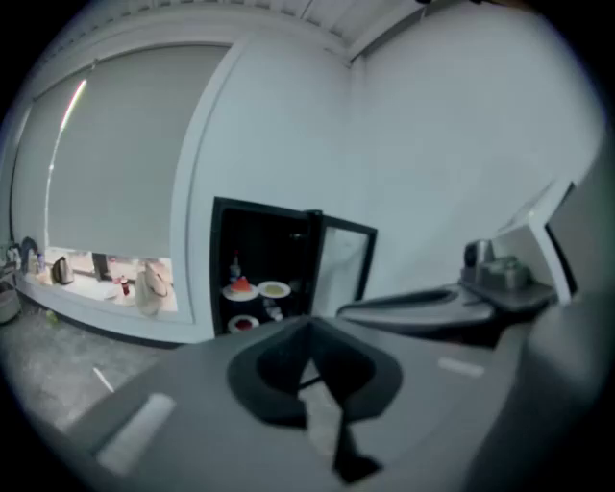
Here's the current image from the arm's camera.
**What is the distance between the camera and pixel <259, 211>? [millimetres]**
It's 473 millimetres away.

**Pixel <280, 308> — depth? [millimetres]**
Pixel <280, 308> sits about 784 millimetres away.

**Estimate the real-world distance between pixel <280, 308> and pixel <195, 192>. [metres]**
Estimated: 0.815 metres.

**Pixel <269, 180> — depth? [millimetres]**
The depth is 804 millimetres.

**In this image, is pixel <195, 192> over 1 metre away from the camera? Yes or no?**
No.

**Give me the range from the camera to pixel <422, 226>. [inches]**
21.9 inches from the camera.

